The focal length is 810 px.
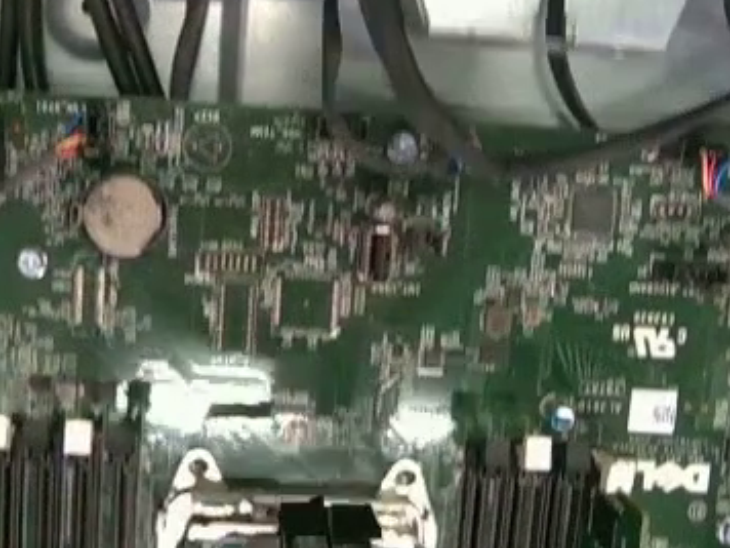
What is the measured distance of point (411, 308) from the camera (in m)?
0.22

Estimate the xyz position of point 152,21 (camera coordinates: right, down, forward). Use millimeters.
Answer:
(-59, -70, 216)

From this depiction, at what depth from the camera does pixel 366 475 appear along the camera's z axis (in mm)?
227

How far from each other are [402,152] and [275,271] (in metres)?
0.05

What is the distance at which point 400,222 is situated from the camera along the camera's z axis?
0.21 metres

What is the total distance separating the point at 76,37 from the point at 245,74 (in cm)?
4.8

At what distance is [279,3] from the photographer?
8.58 inches

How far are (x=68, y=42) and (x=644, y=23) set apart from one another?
0.499 feet

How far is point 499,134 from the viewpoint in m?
0.22

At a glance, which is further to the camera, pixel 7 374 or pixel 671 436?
pixel 671 436

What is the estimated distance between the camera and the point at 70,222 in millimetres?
202

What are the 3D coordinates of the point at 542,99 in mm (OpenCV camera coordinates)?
(49, -49, 230)

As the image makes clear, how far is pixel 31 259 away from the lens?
0.21 m

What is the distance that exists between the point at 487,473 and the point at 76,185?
131 mm

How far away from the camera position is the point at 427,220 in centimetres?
21.7

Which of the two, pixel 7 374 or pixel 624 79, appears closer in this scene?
pixel 7 374

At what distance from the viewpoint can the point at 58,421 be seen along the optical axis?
213 mm

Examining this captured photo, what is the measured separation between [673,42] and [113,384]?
0.597 ft

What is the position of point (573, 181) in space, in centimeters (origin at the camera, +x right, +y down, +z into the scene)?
(5.5, -2.5, 22.2)

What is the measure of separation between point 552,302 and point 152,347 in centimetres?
10.8

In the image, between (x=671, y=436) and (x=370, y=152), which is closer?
(x=370, y=152)
